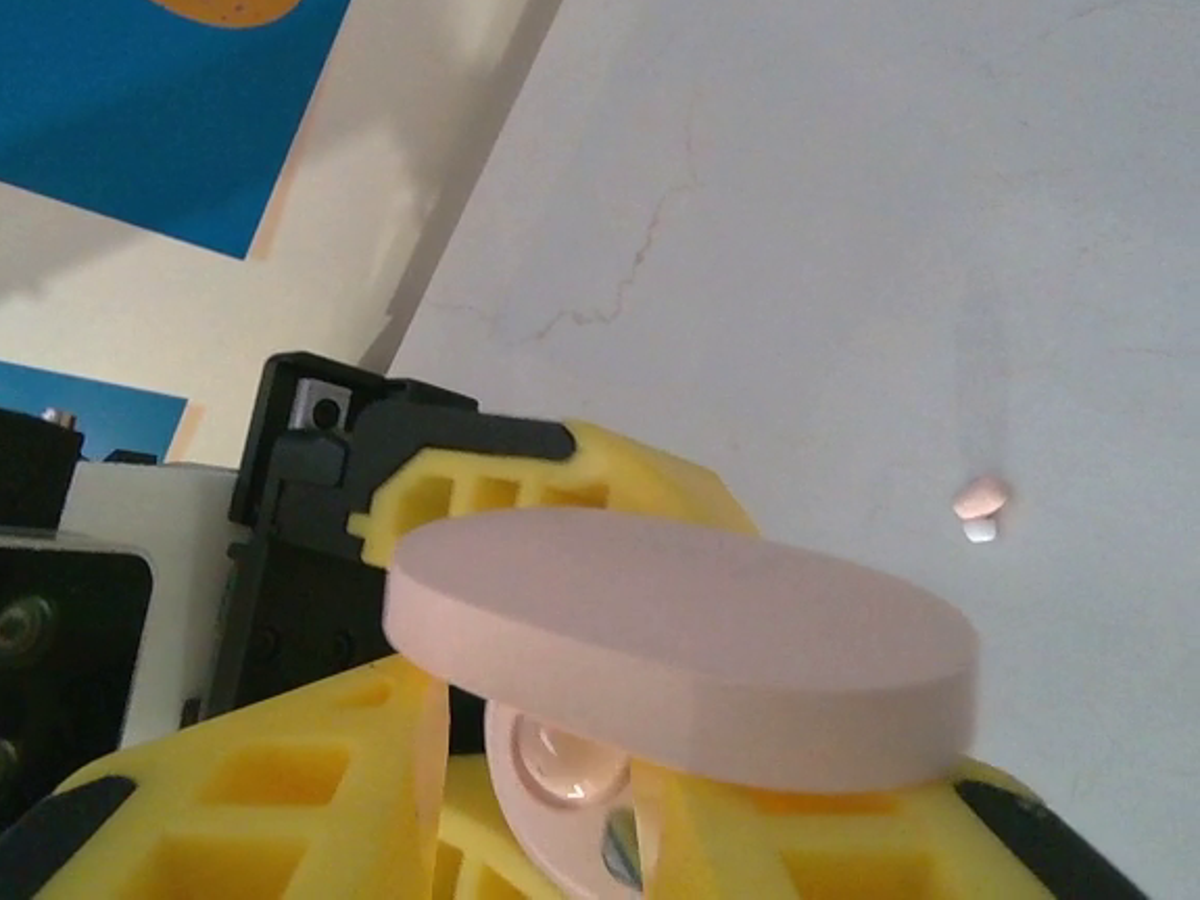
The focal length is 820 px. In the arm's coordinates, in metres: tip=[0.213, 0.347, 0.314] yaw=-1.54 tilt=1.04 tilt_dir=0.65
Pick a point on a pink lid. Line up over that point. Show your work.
Pink lid: at (733, 658)
Where the gripper would land: (1119, 675)
Gap right in the image ≈ 0.033 m (as if seen from straight overhead; perspective puts the point's pixel left of the landing spot)
Gap up in the image ≈ 0.003 m
Image right, in the arm's axes = (cos(yaw), sin(yaw)) = (cos(-1.54), sin(-1.54)) = (0.031, -1.000)
Image up, in the arm's axes = (-sin(yaw), cos(yaw)) = (1.000, 0.031)
Move = gap right × image right + gap up × image up = 0.033 × (0.031, -1.000) + 0.003 × (1.000, 0.031) = (0.004, -0.033) m
New position = tip + move = (0.213, 0.347) + (0.004, -0.033) = (0.217, 0.314) m
Length of the move = √(0.004² + (-0.033)²) = 0.033 m
Lined up before moving (within 0.02 m)? 0.033 ≥ 0.02, so no
